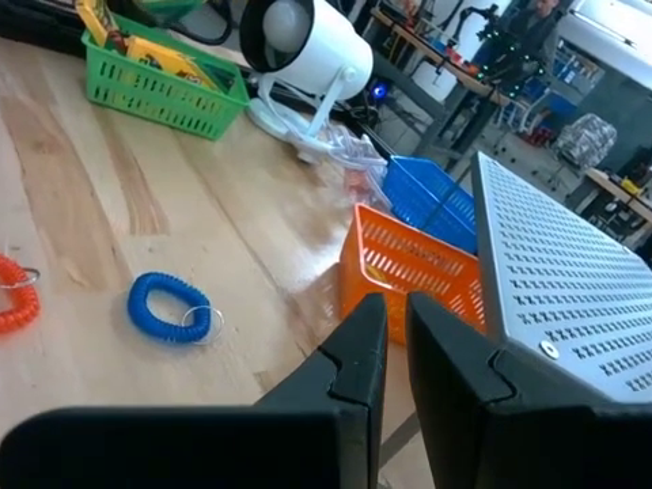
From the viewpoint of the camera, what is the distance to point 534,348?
185 mm

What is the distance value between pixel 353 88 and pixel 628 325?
436 mm

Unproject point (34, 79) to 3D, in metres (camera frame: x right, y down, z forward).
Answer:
(-0.260, -0.148, 0.416)

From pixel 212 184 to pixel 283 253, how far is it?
0.322 feet

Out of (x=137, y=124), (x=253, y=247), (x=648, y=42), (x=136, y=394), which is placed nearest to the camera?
(x=136, y=394)

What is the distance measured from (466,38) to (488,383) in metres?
3.880

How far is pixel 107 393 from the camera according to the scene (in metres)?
0.231

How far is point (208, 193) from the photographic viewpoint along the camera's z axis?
40.8 centimetres

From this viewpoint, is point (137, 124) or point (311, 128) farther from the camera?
point (311, 128)

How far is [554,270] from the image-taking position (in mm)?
279

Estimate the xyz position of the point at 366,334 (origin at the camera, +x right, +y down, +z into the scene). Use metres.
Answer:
(0.007, 0.017, 0.081)

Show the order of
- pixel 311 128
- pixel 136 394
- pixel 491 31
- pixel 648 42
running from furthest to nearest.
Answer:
pixel 648 42 → pixel 491 31 → pixel 311 128 → pixel 136 394

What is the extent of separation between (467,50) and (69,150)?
11.914 ft

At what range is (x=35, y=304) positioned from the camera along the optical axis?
0.242 metres

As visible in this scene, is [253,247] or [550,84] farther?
[550,84]

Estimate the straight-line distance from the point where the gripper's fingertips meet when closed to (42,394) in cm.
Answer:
19.3

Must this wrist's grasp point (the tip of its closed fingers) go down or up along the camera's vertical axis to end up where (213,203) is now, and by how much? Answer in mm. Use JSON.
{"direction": "up", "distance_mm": 55}

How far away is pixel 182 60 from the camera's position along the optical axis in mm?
417

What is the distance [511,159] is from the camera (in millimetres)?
5242

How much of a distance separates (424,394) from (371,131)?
703mm

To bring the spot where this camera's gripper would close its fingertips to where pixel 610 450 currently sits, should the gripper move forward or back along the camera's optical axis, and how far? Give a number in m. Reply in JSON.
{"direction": "back", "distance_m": 0.074}

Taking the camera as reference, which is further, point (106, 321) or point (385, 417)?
point (385, 417)

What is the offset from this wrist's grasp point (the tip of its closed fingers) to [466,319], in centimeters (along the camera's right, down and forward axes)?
(11.4, 5.3, 30.1)

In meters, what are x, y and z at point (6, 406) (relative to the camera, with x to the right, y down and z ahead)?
(-0.140, 0.072, 0.206)

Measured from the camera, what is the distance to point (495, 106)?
3.405 metres

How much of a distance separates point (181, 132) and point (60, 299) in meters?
0.255

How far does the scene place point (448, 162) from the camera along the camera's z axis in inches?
148.46
